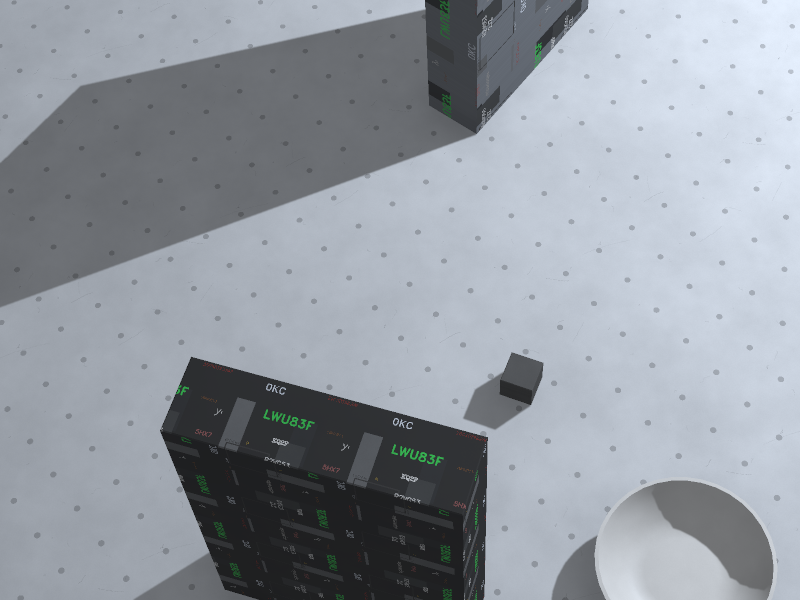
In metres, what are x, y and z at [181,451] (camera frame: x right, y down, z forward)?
(-0.142, 0.098, 1.049)

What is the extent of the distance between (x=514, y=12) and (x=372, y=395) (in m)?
0.358

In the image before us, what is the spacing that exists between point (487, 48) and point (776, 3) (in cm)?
33.3

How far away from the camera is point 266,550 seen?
117.4cm

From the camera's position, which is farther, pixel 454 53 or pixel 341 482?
pixel 454 53

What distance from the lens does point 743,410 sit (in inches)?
53.41

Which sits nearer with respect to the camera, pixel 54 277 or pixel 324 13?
pixel 54 277

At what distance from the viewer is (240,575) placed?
1.249 metres

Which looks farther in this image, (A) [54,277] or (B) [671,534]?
(A) [54,277]

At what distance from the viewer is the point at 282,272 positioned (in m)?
1.439

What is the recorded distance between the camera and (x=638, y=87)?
1.522 metres

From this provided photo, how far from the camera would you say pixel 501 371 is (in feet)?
4.537

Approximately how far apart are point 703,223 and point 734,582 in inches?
13.28

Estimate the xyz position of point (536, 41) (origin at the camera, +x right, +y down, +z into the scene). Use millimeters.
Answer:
(127, -240, 1500)

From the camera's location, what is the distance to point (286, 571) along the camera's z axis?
47.38 inches

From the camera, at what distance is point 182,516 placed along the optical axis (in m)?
1.330

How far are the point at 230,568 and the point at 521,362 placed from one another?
0.301 m
